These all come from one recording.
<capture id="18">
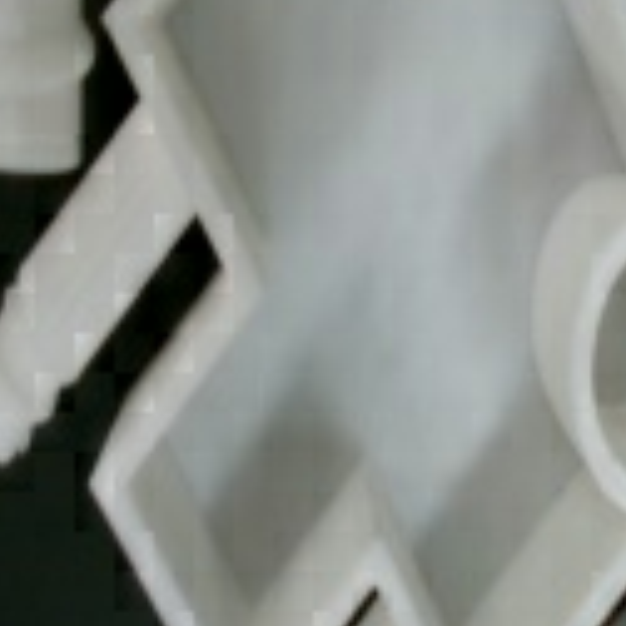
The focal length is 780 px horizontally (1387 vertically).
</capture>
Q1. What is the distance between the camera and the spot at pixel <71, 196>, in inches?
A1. Roughly 6.3 inches

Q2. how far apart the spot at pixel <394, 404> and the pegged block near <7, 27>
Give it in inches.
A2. Roughly 3.2 inches

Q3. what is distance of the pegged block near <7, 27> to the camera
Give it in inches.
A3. Roughly 5.2 inches

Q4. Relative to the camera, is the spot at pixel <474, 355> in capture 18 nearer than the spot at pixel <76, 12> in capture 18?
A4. No

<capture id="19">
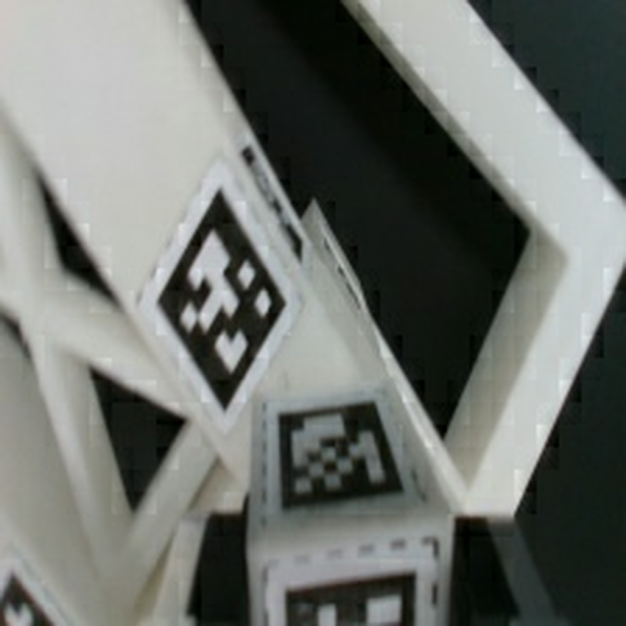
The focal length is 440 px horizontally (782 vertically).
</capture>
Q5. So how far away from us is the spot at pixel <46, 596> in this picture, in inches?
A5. Roughly 4.1 inches

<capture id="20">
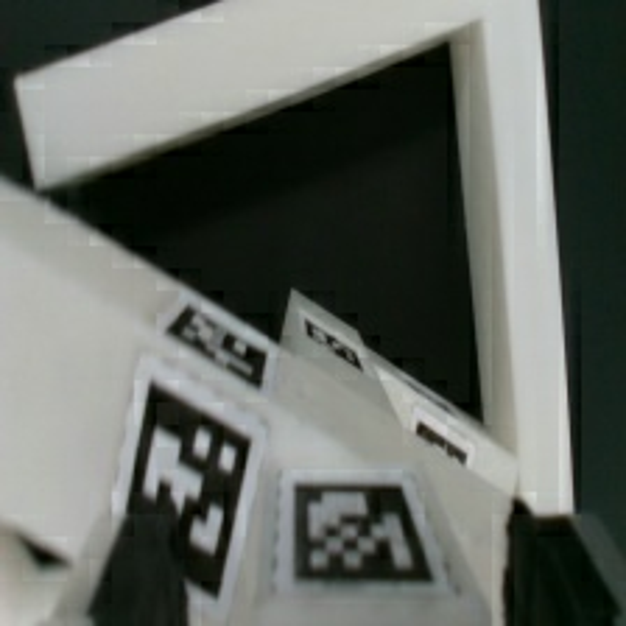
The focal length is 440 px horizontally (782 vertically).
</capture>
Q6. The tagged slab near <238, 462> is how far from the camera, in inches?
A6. Roughly 3.4 inches

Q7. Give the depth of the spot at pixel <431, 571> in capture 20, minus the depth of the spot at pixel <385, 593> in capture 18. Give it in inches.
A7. -3.1 inches

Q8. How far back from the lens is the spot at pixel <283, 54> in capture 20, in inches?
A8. Roughly 5.6 inches

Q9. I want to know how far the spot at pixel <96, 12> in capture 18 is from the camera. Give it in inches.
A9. Roughly 6.2 inches

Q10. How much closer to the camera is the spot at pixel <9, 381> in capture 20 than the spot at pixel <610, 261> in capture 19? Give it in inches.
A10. 3.4 inches

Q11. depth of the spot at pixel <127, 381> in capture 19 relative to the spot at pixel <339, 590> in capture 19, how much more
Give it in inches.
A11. Roughly 1.5 inches

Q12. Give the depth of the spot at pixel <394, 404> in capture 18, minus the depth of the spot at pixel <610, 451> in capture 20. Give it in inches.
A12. -1.4 inches

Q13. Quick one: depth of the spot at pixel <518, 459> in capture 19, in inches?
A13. Roughly 7.0 inches

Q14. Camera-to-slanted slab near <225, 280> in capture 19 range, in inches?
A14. Roughly 3.7 inches

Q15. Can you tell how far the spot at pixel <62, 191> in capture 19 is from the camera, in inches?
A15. Roughly 3.6 inches

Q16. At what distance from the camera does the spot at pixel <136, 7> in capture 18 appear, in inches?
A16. Roughly 5.1 inches

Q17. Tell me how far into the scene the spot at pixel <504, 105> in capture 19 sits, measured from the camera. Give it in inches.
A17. Roughly 6.3 inches

